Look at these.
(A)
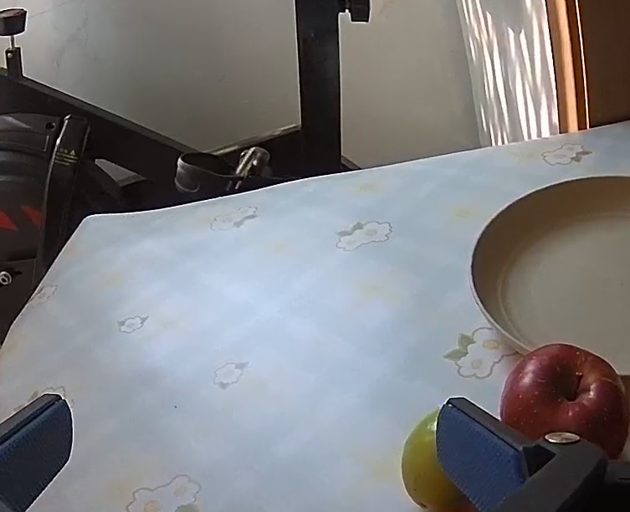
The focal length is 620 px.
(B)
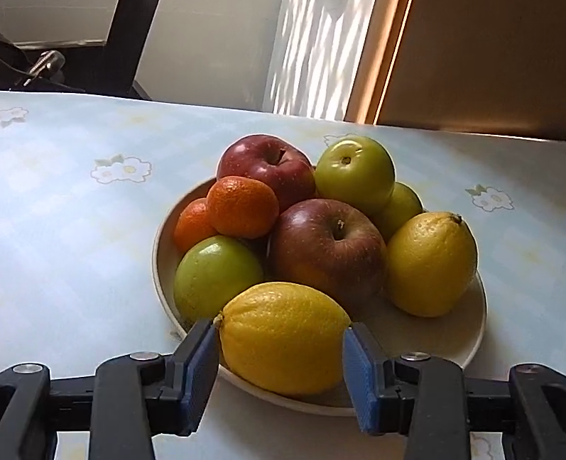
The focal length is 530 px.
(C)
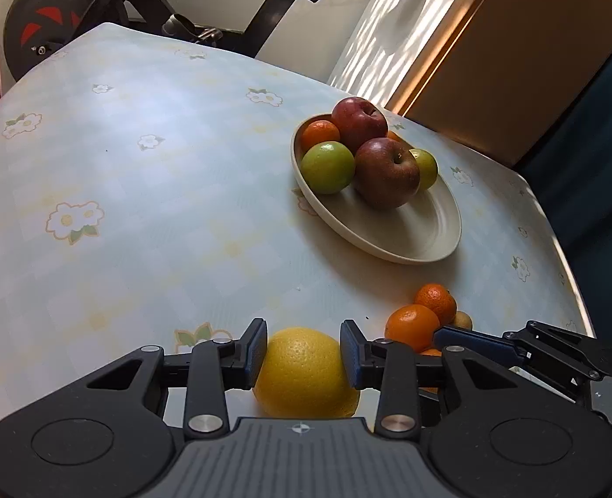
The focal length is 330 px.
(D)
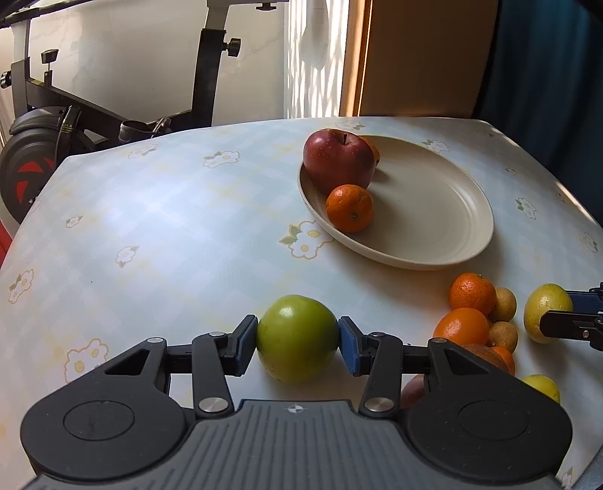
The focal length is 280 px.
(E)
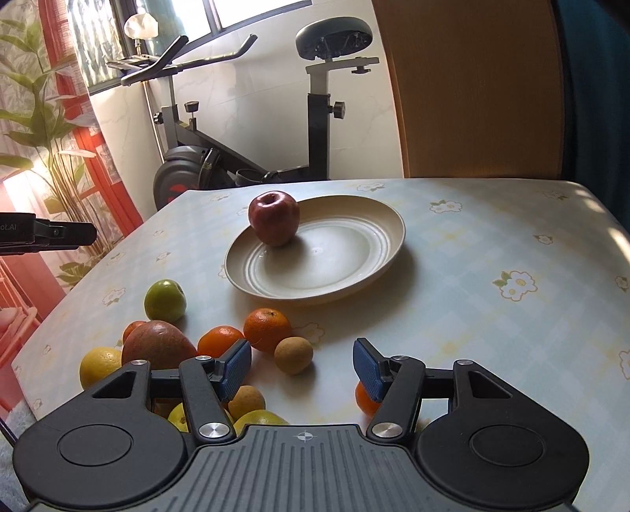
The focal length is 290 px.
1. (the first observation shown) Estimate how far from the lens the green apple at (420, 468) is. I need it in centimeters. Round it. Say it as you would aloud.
twenty-seven centimetres
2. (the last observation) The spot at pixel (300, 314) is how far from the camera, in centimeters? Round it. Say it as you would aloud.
twenty-six centimetres
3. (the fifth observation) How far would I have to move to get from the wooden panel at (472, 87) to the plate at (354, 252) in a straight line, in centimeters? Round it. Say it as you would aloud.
thirty-five centimetres
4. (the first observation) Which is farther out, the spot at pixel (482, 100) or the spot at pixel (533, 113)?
the spot at pixel (482, 100)
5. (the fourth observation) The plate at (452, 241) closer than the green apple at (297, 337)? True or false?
false
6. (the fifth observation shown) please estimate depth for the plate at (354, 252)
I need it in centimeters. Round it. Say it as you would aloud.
thirty-one centimetres
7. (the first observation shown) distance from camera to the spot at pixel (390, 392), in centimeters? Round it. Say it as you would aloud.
thirty-five centimetres
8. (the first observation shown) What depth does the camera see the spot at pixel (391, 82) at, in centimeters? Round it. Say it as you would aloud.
one hundred eighteen centimetres
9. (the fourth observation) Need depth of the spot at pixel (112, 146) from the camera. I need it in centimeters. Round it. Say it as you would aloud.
sixty-three centimetres
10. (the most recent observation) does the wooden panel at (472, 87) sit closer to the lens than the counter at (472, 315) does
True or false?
false
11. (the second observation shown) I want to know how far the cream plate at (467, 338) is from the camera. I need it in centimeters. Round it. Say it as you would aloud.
twenty-eight centimetres
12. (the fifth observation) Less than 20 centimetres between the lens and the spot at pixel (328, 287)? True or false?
false
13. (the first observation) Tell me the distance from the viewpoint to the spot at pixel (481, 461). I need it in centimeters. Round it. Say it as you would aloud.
twelve centimetres
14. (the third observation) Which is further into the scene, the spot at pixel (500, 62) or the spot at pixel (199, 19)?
the spot at pixel (199, 19)
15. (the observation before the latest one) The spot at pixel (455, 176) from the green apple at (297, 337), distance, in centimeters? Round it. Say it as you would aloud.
twenty-seven centimetres
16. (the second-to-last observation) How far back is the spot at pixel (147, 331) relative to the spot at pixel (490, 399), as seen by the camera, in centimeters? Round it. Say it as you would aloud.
twelve centimetres
